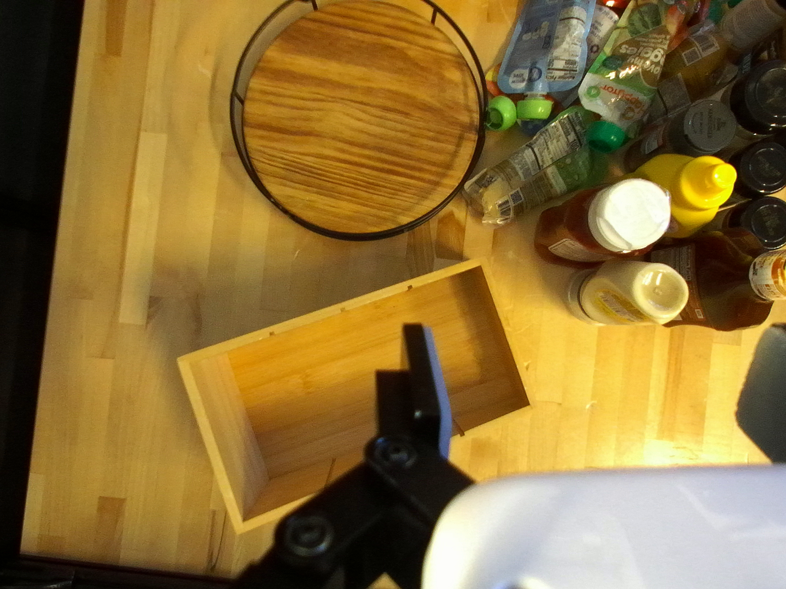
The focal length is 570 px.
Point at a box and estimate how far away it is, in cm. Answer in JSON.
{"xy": [283, 381], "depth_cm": 56.2}
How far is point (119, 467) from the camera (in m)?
0.576
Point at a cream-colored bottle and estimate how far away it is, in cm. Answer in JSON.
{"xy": [632, 293], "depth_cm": 43.6}
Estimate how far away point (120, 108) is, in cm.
58.2
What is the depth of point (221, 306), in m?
0.576
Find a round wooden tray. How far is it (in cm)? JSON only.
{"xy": [362, 97], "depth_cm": 55.2}
